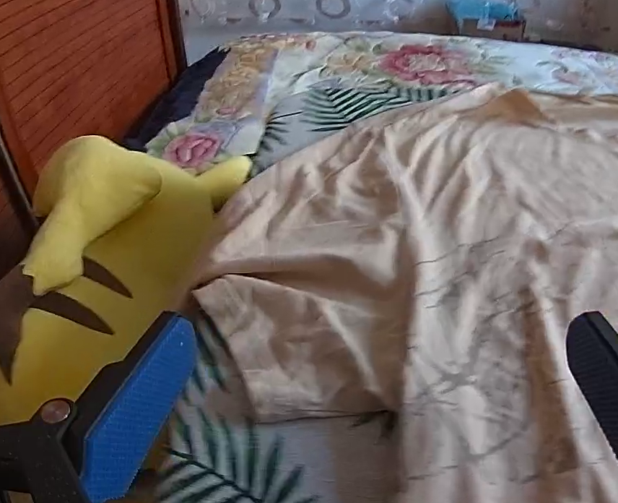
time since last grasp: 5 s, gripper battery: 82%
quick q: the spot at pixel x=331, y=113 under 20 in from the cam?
Yep
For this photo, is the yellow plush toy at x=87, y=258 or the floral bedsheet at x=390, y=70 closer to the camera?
The yellow plush toy is nearer the lens.
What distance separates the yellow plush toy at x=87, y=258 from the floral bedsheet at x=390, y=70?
Approximately 38.2 in.
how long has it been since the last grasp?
5 seconds
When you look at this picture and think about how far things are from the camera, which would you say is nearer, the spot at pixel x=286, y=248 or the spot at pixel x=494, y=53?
The closer one is the spot at pixel x=286, y=248.
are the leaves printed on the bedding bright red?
no, the printed leaves are dark green.
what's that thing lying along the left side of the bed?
it's a yellow plush toy with brown stripes.
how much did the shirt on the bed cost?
i can't tell the price of the shirt from a photo.
